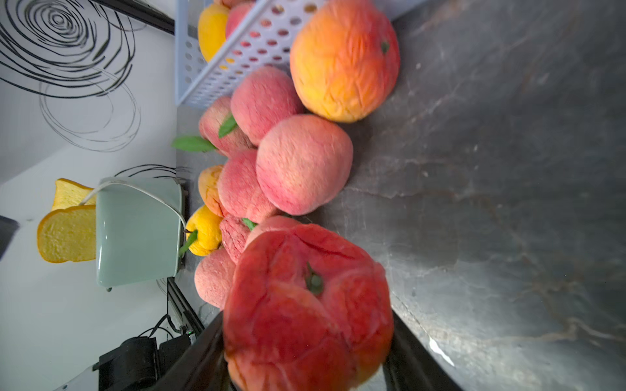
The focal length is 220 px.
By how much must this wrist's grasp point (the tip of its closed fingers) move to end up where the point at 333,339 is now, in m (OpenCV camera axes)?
(0.008, -0.008, -0.027)

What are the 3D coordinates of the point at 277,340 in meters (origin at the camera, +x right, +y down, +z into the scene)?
(-0.009, 0.042, 0.068)

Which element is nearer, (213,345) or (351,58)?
(213,345)

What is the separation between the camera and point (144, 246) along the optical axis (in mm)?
488

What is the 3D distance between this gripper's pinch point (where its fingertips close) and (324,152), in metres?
0.09

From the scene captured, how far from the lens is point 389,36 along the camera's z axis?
0.13 m

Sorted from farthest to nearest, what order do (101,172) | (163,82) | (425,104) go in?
(163,82), (101,172), (425,104)

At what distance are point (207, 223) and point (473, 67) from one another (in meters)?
0.30

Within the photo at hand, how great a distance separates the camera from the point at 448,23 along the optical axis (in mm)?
130

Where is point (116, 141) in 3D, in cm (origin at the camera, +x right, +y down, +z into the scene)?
(-53.0, -13.6, 61.0)

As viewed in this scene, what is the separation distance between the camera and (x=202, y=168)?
0.46 m

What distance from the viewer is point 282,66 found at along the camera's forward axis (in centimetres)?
20.6

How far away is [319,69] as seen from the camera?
123 mm

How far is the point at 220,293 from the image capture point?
25.9 cm

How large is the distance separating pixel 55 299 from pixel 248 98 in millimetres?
767

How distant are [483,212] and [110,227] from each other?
0.59 m

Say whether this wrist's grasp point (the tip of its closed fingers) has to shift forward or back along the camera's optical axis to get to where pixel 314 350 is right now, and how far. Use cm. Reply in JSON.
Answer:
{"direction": "back", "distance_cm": 2.8}

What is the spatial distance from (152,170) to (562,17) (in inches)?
32.07

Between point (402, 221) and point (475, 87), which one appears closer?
point (475, 87)

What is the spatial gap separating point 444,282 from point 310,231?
0.10 m

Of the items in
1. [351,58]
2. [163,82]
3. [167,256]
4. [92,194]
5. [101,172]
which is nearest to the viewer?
[351,58]

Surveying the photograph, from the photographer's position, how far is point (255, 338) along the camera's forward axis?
0.225 feet

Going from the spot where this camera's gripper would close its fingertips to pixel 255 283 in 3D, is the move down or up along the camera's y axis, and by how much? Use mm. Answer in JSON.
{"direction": "up", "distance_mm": 22}

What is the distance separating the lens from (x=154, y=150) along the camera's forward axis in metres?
0.67

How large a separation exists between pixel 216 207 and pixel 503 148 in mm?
268

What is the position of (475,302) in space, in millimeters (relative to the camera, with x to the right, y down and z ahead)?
(93, 56, 120)

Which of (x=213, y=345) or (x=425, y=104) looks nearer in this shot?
(x=213, y=345)
